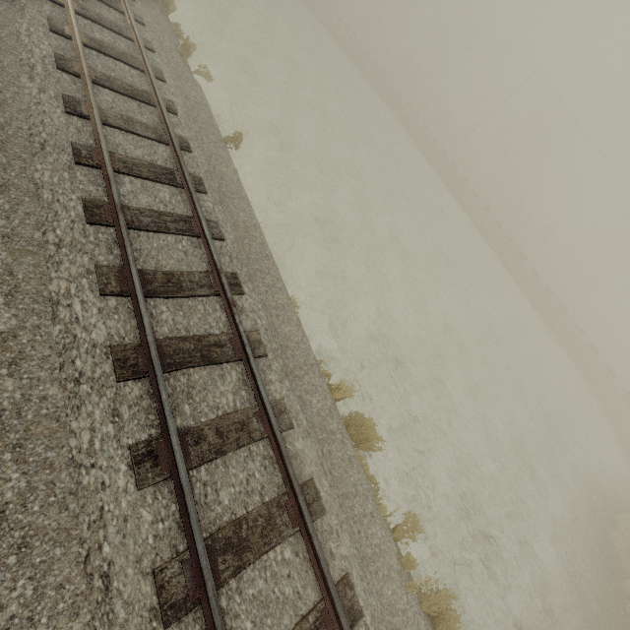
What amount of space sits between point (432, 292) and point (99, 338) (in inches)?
567

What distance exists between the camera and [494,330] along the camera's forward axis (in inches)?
712

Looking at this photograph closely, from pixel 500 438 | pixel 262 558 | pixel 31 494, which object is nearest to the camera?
pixel 31 494

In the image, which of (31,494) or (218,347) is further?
(218,347)

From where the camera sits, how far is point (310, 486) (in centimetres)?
516

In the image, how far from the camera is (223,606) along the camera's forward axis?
3.76 m

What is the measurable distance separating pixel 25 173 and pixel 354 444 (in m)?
7.98

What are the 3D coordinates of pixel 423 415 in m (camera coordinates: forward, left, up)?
(9.89, -3.42, -3.17)

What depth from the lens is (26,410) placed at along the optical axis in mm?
3703

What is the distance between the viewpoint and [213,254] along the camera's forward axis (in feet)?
20.5

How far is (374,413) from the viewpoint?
8.63 meters

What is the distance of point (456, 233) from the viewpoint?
971 inches

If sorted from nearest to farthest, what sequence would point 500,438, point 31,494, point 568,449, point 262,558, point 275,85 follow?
point 31,494
point 262,558
point 500,438
point 568,449
point 275,85

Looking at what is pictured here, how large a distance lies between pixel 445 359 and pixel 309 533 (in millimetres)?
9840

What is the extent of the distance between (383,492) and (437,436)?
3249 millimetres

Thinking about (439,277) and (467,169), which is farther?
(467,169)

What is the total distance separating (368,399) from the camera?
8812 millimetres

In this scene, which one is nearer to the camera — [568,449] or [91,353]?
[91,353]
